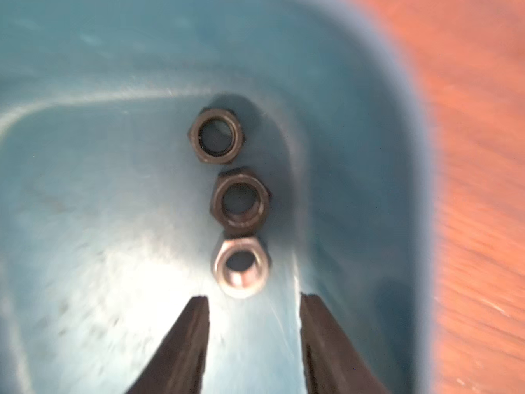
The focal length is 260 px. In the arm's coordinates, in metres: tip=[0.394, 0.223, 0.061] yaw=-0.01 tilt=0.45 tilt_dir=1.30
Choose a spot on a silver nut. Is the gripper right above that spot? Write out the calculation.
Silver nut: pixel (242, 267)
Where the gripper would land: (249, 281)
Offset right in the picture ≈ -0.003 m
Offset up in the picture ≈ 0.004 m
Picture right, in the arm's axes = (cos(yaw), sin(yaw)) = (cos(-0.01), sin(-0.01)) = (1.000, -0.010)
Picture up, in the arm's axes = (-sin(yaw), cos(yaw)) = (0.010, 1.000)
Move = offset right * picture right + offset up * picture up = -0.003 * (1.000, -0.010) + 0.004 * (0.010, 1.000) = (-0.003, 0.004) m
Goal = tip + move = (0.394, 0.223) + (-0.003, 0.004) = (0.391, 0.227) m
Length of the move = sqrt((-0.003)^2 + 0.004^2) = 0.005 m
Lined up (within 0.02 m)? 0.005 < 0.02, so yes
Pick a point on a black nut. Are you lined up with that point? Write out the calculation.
Black nut: pixel (216, 136)
Where the gripper would land: (249, 281)
Offset right in the picture ≈ -0.016 m
Offset up in the picture ≈ 0.061 m
Picture right, in the arm's axes = (cos(yaw), sin(yaw)) = (cos(-0.01), sin(-0.01)) = (1.000, -0.010)
Picture up, in the arm's axes = (-sin(yaw), cos(yaw)) = (0.010, 1.000)
Move = offset right * picture right + offset up * picture up = -0.016 * (1.000, -0.010) + 0.061 * (0.010, 1.000) = (-0.015, 0.061) m
Goal = tip + move = (0.394, 0.223) + (-0.015, 0.061) = (0.379, 0.284) m
Length of the move = sqrt((-0.015)^2 + 0.061^2) = 0.063 m
Lined up (within 0.02 m)? 0.063 >= 0.02, so no
